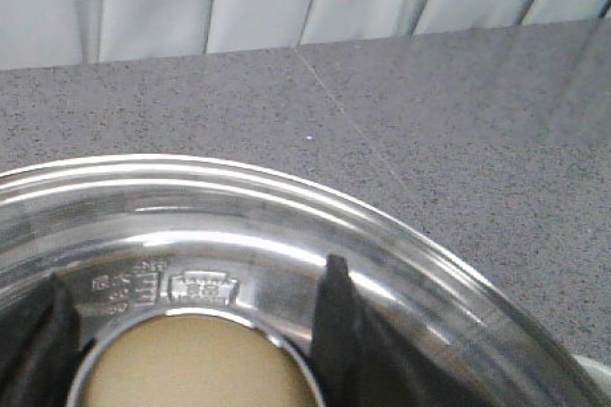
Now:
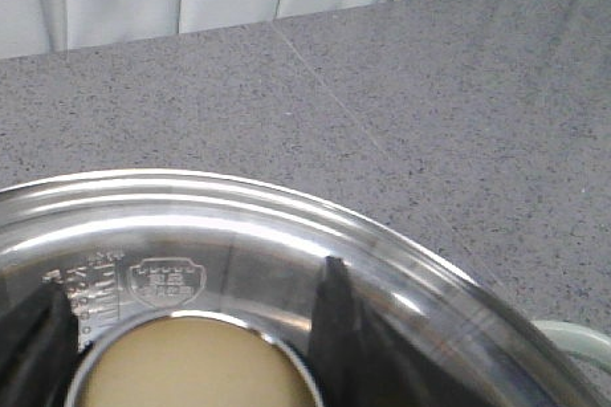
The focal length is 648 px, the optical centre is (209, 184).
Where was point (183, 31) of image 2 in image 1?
[210, 51]
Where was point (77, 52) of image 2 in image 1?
[109, 65]
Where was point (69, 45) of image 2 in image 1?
[101, 58]
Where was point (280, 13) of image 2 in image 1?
[304, 40]
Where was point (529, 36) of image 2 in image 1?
[542, 77]
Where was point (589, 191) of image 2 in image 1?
[594, 231]
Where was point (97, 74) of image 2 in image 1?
[127, 88]
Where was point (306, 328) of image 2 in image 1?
hidden
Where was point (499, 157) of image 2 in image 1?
[509, 193]
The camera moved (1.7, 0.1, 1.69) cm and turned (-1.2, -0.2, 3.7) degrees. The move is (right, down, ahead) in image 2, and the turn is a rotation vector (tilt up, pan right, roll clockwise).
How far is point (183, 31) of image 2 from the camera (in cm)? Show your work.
Match in image 1: (210, 51)
Lens distortion: small
Corrected for the turn = (210, 51) rotated by (1.2, 0.2, -3.7) degrees = (203, 37)
Shift in x = 203 - 183 = 20 px
Pixels from centre = 203 - 209 = -6 px
Depth = (focal length * move right - pixels from centre * move ahead) / shift = (648 * 1.7 - (-6) * 1.69) / 20 = (1101.6 - (-10.14)) / 20 = 1111.74 / 20 = 55.6 cm
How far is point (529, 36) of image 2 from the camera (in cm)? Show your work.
Match in image 1: (542, 77)
Lens distortion: small
Corrected for the turn = (542, 77) rotated by (1.2, 0.2, -3.7) degrees = (538, 41)
Shift in x = 538 - 529 = 9 px, too small to triangulate
Estimated depth ~ 59.3 cm
